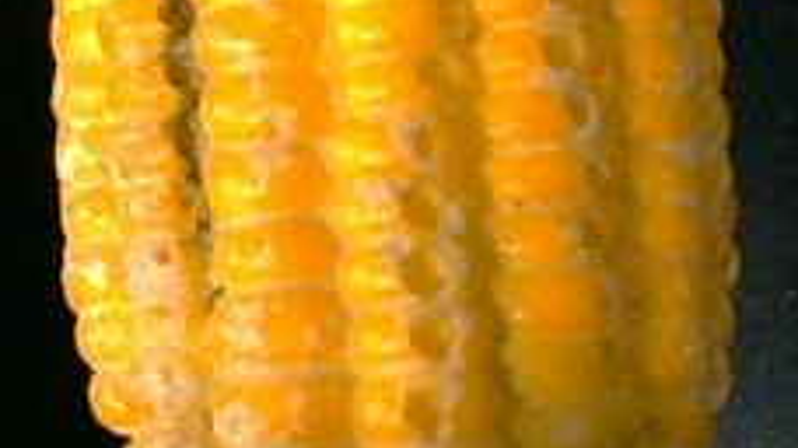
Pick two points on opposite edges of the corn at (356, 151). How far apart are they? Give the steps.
Physical span ≈ 4.2 cm
Opposite edges: (59, 164), (727, 135)
Span in the image = √((727 − 59)² + (164 − 135)²) = 669 px
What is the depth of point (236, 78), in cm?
8.1
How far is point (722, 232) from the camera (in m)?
0.087
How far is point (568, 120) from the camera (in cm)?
7.9
